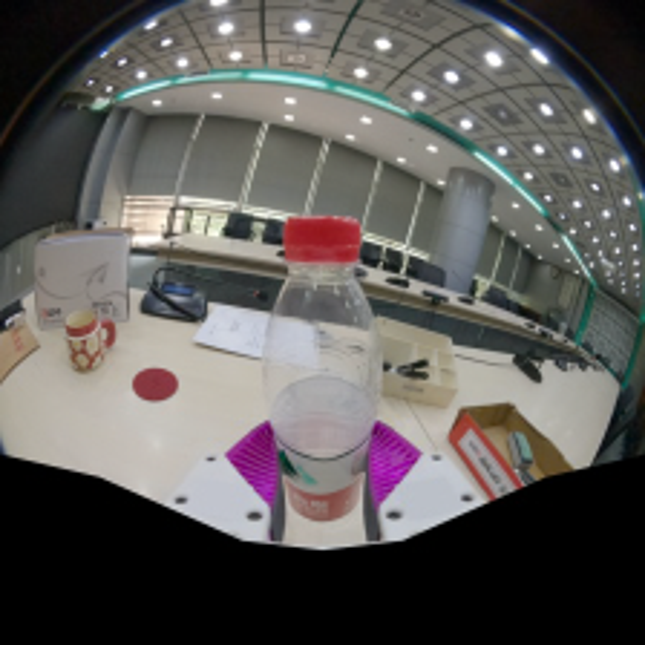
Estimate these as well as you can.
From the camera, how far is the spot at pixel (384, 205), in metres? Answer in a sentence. The spot at pixel (384, 205) sits about 5.22 m away.
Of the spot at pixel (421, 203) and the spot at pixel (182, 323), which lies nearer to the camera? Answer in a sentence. The spot at pixel (182, 323) sits closer.
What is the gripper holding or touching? a clear plastic bottle
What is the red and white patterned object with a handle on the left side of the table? a mug
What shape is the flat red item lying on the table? round
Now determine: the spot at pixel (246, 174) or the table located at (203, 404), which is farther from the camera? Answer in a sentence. The spot at pixel (246, 174) is the more distant one.
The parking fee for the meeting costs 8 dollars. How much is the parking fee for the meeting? 8 dollars
